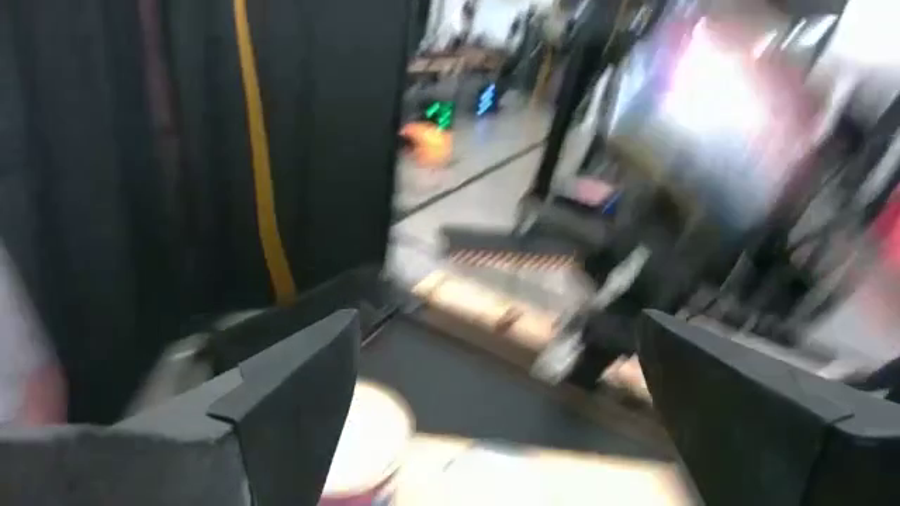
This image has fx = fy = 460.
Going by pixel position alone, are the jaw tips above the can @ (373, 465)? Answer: yes
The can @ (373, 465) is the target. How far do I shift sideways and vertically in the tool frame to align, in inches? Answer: left: 2.2 / down: 5.6
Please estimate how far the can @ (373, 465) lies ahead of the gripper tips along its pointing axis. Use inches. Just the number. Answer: 4.1
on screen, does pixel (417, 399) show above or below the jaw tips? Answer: below
